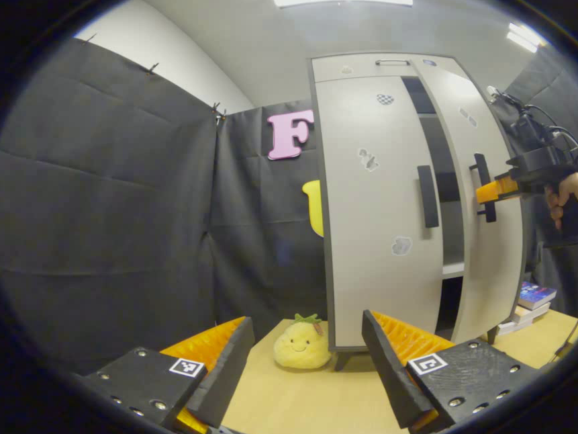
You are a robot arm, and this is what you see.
How far from the camera would you say the spot at x=252, y=195 is? (in centimeters)
Answer: 117.5 cm
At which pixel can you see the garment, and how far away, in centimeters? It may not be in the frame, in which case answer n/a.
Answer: n/a
Locate the shoe cabinet with one point. It may not be in the frame, in which case answer n/a.
Answer: x=386, y=201
plush fruit toy visible?
Answer: yep
Pick the farther one: the spot at x=467, y=200 or the spot at x=317, y=238.
Answer: the spot at x=317, y=238
